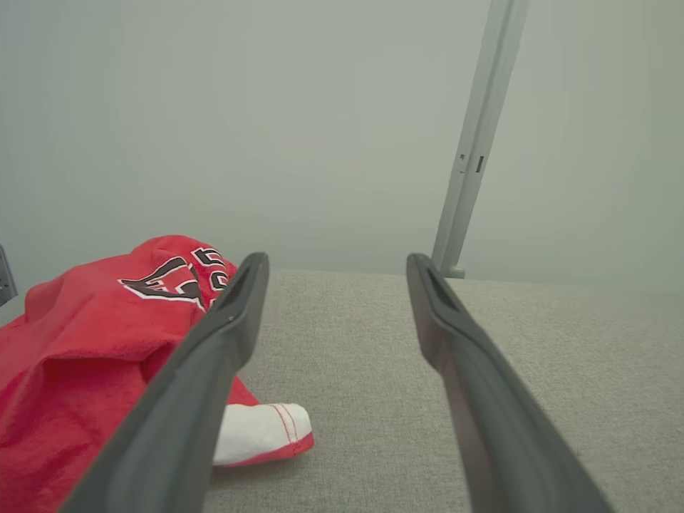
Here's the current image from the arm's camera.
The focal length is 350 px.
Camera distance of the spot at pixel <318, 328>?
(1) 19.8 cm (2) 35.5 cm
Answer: 2
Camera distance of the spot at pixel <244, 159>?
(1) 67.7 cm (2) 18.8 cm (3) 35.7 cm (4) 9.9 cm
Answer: 1
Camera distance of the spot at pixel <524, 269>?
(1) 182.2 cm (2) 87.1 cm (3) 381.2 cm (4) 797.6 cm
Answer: 2
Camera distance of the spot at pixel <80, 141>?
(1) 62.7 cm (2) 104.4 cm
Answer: 1
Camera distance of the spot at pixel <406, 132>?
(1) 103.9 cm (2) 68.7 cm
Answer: 2
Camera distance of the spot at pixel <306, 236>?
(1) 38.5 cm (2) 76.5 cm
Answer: 2
